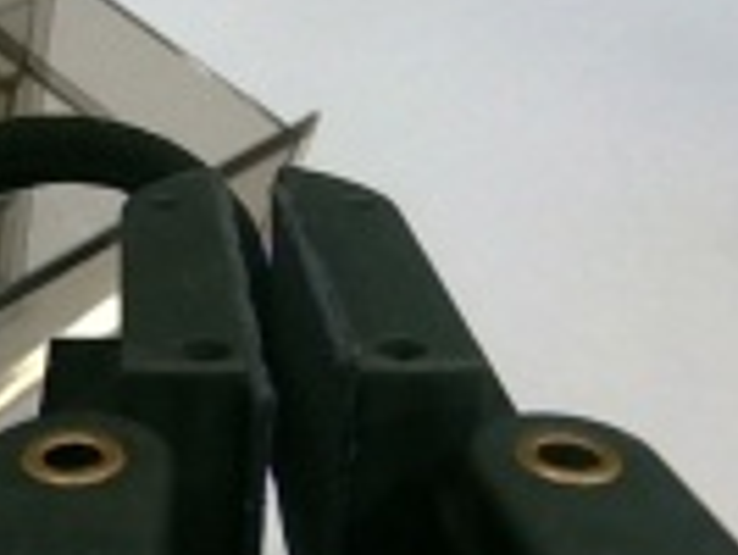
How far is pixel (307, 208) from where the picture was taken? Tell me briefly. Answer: The depth is 0.107 metres.
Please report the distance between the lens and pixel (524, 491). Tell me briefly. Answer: Estimated at 0.076 metres.
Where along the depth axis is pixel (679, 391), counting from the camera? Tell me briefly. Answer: It's 0.348 metres away.
